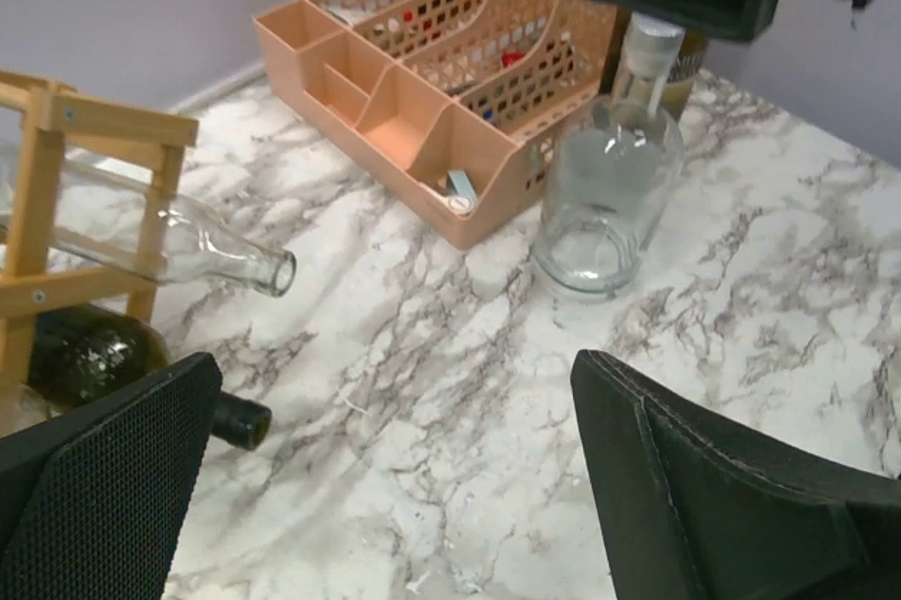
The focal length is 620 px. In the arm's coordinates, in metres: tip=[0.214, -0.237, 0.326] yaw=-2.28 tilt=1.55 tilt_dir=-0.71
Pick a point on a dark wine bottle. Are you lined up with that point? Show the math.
Dark wine bottle: pixel (95, 350)
Spot straight below the gripper: below the picture
Error right in the picture ≈ -0.198 m
Error up in the picture ≈ 0.136 m
Picture right, in the arm's axes = (cos(yaw), sin(yaw)) = (cos(-2.28), sin(-2.28)) = (-0.651, -0.759)
Picture up, in the arm's axes = (-sin(yaw), cos(yaw)) = (0.759, -0.651)
Move = error right × picture right + error up × picture up = -0.198 × (-0.651, -0.759) + 0.136 × (0.759, -0.651) = (0.232, 0.062) m
Target = tip + move = (0.214, -0.237) + (0.232, 0.062) = (0.446, -0.175) m
Distance to move = √(0.232² + 0.062²) = 0.240 m
Lined up (within 0.02 m)? 0.240 ≥ 0.02, so no
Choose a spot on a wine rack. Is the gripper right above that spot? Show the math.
Wine rack: pixel (70, 121)
Spot straight below the gripper: below the picture
Error right in the picture ≈ -0.185 m
Error up in the picture ≈ 0.206 m
Picture right, in the arm's axes = (cos(yaw), sin(yaw)) = (cos(-2.28), sin(-2.28)) = (-0.651, -0.759)
Picture up, in the arm's axes = (-sin(yaw), cos(yaw)) = (0.759, -0.651)
Move = error right × picture right + error up × picture up = -0.185 × (-0.651, -0.759) + 0.206 × (0.759, -0.651) = (0.277, 0.006) m
Target = tip + move = (0.214, -0.237) + (0.277, 0.006) = (0.491, -0.231) m
Distance to move = √(0.277² + 0.006²) = 0.277 m
Lined up (within 0.02 m)? 0.277 ≥ 0.02, so no
